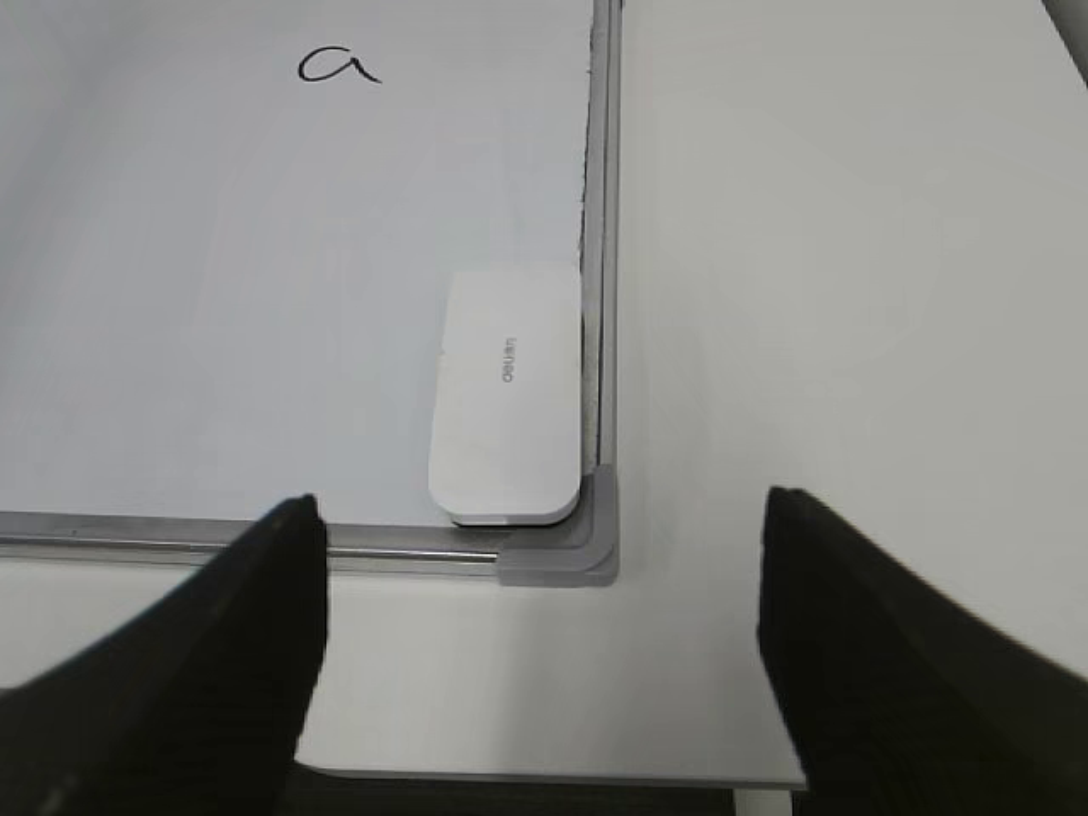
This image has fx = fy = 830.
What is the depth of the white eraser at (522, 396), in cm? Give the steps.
Real size ~ 6.1 cm
Endpoints: (437, 396), (580, 396)
Apparent size = 580 - 437 = 143 px
Distance = focal length * real size / apparent size = 830 * 6.1 / 143 = 35.4 cm
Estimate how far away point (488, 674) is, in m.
0.32
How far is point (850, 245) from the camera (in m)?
0.43
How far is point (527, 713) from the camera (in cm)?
31.3
